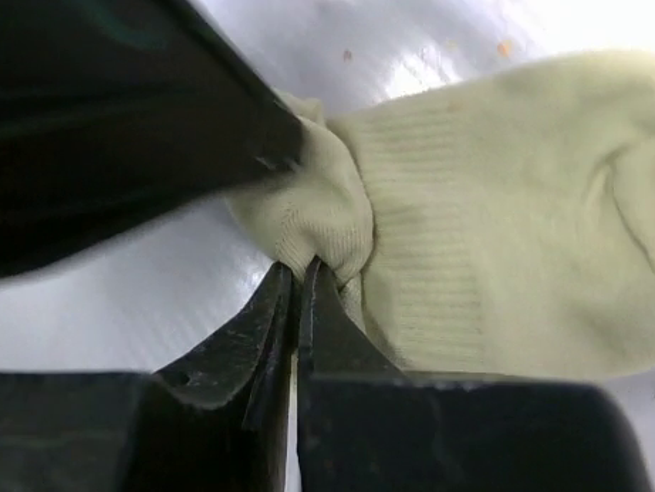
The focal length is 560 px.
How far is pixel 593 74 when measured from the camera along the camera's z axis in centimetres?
12.8

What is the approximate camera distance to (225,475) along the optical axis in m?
0.056

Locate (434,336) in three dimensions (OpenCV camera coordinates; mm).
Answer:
(27, 22, 142)

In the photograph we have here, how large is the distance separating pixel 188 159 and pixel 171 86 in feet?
0.050

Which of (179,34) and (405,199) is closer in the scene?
(179,34)

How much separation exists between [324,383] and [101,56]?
0.076 meters

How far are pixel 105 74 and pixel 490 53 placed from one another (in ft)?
0.336

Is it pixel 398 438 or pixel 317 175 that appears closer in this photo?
pixel 398 438

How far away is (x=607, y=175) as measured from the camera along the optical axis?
0.130 m

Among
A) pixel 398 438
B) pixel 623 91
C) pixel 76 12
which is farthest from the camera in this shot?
pixel 623 91

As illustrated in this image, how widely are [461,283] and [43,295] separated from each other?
13.8 cm

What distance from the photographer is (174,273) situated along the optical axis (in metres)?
0.174

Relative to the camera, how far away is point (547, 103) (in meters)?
0.133

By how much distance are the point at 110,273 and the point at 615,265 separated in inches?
5.74

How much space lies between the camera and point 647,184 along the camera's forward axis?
4.94 inches

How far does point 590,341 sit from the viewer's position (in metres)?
0.131

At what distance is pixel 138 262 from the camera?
6.98 inches

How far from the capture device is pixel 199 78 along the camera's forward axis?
0.104 meters

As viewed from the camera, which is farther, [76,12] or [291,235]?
[291,235]

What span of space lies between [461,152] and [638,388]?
71 mm

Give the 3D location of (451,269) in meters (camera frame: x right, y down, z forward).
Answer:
(0.031, 0.006, 0.141)

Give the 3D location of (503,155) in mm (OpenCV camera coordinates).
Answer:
(44, -23, 139)

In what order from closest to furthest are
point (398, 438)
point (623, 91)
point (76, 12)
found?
point (398, 438) → point (76, 12) → point (623, 91)
